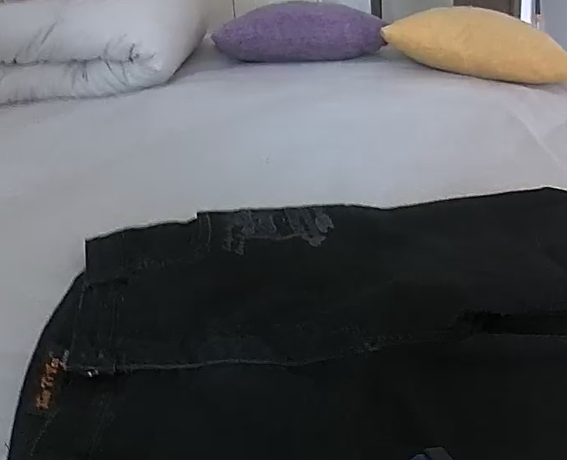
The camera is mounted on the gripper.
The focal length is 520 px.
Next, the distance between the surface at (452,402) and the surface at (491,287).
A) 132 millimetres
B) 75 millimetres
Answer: A
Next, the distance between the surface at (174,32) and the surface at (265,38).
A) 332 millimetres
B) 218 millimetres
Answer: B
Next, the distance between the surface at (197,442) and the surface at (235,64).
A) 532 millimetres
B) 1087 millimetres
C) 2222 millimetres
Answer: B
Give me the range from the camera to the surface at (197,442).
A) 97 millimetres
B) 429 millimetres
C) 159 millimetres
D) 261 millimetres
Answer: D
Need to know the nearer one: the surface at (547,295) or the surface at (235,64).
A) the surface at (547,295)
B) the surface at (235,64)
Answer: A
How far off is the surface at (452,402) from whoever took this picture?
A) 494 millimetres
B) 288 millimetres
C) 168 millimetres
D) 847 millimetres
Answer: B
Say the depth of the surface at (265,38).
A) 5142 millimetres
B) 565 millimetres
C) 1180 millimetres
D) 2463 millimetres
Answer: C
